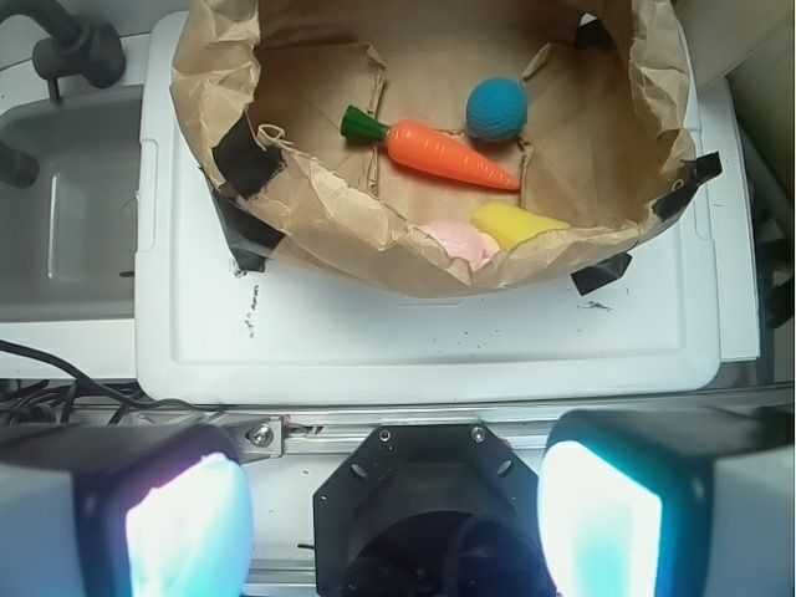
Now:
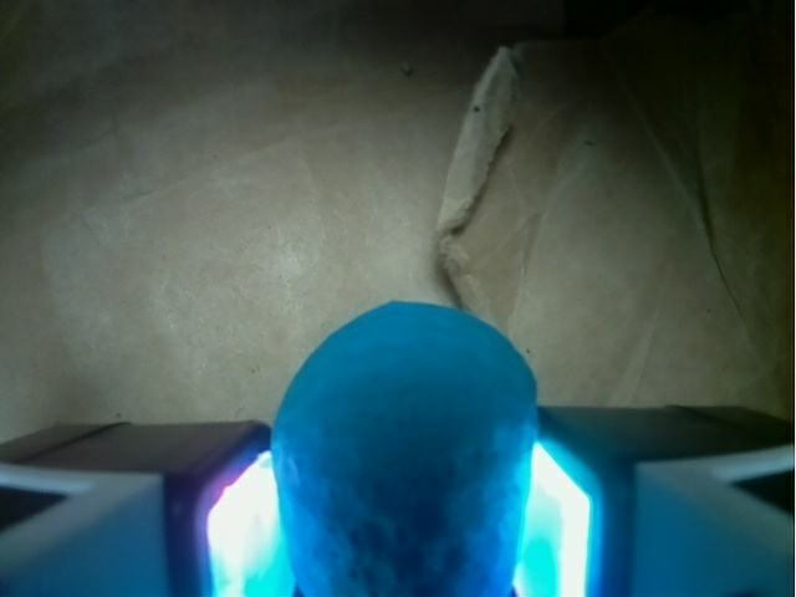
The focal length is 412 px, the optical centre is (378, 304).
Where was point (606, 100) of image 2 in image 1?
[577, 66]
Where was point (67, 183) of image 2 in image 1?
[441, 42]
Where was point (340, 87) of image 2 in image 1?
[512, 42]
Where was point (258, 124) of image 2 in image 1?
[489, 44]
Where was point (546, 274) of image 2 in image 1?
[543, 101]
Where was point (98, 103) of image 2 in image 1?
[454, 26]
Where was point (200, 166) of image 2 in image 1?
[473, 49]
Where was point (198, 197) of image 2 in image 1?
[470, 57]
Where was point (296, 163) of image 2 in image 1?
[495, 57]
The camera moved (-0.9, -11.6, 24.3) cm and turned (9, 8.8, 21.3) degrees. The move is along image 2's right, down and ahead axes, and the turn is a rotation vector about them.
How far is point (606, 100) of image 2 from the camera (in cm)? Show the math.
Match in image 1: (577, 66)
Lens distortion: too large to triangulate
Depth ≈ 7.2 cm
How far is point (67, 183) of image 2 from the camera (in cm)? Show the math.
Match in image 1: (441, 42)
Lens distortion: too large to triangulate
Depth ≈ 6.7 cm
